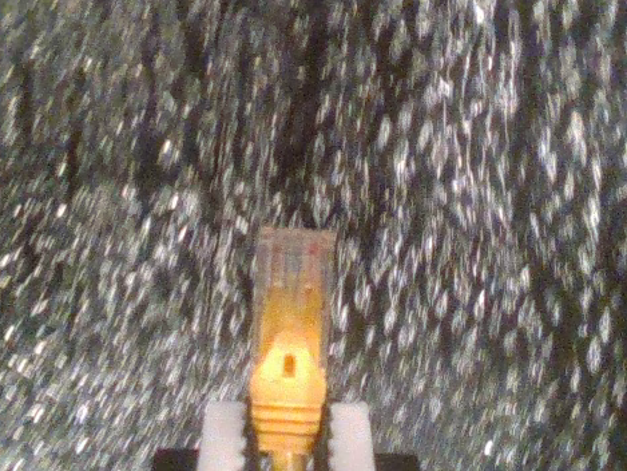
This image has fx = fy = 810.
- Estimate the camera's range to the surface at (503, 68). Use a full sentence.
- The z-distance from the camera to the surface at (503, 68) is 23.2 cm.
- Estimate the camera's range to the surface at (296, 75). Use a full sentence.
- In this image, the depth of the surface at (296, 75) is roughly 22.1 cm.
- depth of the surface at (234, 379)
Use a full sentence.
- The z-distance from the camera to the surface at (234, 379) is 26.0 cm.
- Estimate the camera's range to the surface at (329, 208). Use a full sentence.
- The z-distance from the camera to the surface at (329, 208) is 24.1 cm.
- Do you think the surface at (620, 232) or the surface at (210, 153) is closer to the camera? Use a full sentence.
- When the surface at (620, 232) and the surface at (210, 153) are compared by distance to the camera, the closer is the surface at (210, 153).
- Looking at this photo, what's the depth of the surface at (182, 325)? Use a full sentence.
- In camera coordinates, the surface at (182, 325) has a depth of 24.8 cm.
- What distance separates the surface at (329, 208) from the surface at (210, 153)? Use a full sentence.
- In the real scene, the surface at (329, 208) and the surface at (210, 153) are separated by 3.9 cm, point to point.
